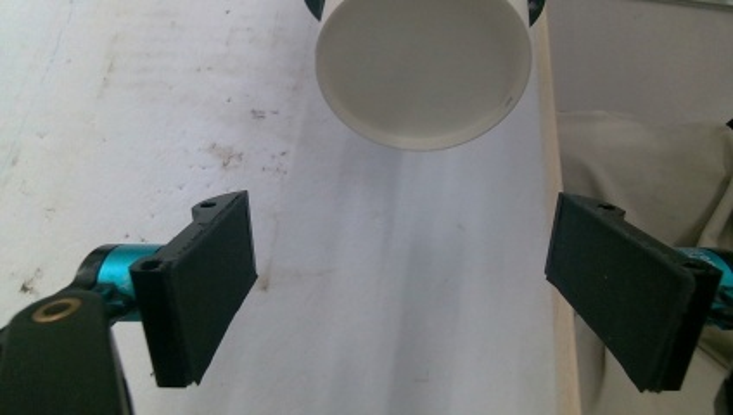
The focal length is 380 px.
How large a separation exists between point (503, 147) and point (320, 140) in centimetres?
10.3

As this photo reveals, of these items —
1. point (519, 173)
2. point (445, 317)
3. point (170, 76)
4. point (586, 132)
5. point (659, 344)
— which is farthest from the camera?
point (586, 132)

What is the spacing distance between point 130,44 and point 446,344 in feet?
0.849

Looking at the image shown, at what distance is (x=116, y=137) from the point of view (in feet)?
0.699

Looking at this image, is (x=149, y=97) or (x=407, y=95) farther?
(x=149, y=97)

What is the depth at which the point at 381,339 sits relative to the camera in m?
0.176

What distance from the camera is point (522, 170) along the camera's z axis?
0.206 meters

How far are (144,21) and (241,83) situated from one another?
85 millimetres

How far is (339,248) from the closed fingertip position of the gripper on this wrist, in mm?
82

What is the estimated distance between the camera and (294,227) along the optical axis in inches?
7.68

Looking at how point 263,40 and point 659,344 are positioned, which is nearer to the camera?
point 659,344

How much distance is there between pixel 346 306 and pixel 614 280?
0.407ft

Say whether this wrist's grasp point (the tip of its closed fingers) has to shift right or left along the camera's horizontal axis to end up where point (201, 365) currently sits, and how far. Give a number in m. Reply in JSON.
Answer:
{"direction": "left", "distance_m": 0.043}

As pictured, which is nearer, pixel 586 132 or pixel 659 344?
pixel 659 344

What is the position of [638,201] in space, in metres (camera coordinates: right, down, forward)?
(0.251, -0.006, 0.344)

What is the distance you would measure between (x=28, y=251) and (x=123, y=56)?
12.6cm

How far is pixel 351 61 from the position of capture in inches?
3.87

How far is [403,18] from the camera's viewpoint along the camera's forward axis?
91 millimetres

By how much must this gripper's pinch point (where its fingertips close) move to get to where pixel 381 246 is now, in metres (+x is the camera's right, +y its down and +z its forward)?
(-0.002, 0.012, 0.078)

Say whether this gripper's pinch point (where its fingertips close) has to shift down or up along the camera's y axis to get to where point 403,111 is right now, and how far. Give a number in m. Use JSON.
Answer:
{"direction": "up", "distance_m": 0.035}

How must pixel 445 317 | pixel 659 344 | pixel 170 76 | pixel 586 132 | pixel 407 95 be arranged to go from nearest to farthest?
pixel 659 344 < pixel 407 95 < pixel 445 317 < pixel 170 76 < pixel 586 132

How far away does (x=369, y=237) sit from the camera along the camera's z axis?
0.193m

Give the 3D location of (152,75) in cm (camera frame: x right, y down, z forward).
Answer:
(-13.1, -8.1, 22.8)

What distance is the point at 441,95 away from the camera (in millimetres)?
104

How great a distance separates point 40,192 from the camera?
202mm

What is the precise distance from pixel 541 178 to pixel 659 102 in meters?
1.014

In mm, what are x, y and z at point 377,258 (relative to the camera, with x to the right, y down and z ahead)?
(5, 26, 189)
